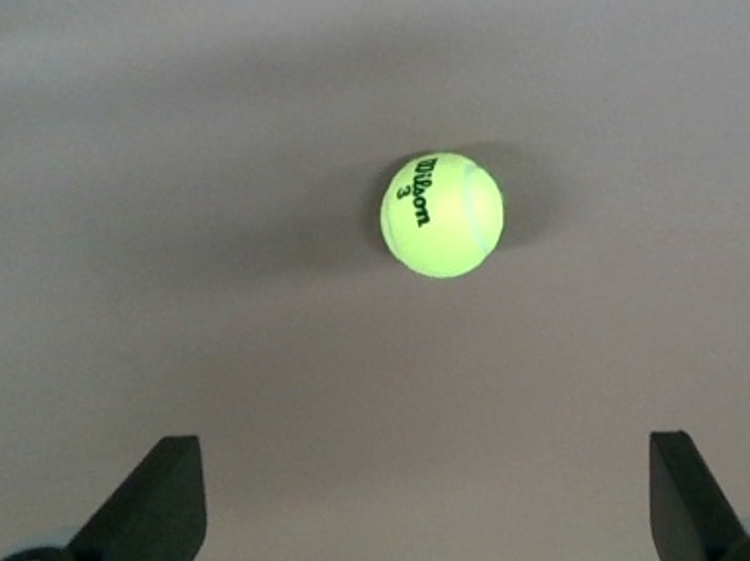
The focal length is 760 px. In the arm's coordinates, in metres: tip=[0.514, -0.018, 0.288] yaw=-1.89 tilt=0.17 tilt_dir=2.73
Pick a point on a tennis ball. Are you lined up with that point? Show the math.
Tennis ball: pixel (440, 206)
Going straight down, the gripper lands at: (462, 130)
Offset right in the picture ≈ -0.010 m
Offset up in the picture ≈ -0.028 m
Picture right, in the arm's axes = (cos(yaw), sin(yaw)) = (cos(-1.89), sin(-1.89)) = (-0.314, -0.949)
Picture up, in the arm's axes = (-sin(yaw), cos(yaw)) = (0.949, -0.314)
Move = offset right · picture right + offset up · picture up = -0.010 · (-0.314, -0.949) + (-0.028) · (0.949, -0.314) = (-0.023, 0.018) m
Goal = tip + move = (0.514, -0.018) + (-0.023, 0.018) = (0.491, 0.000) m
Length of the move = √((-0.023)² + 0.018²) = 0.029 m
Lined up (within 0.02 m)? 0.029 ≥ 0.02, so no
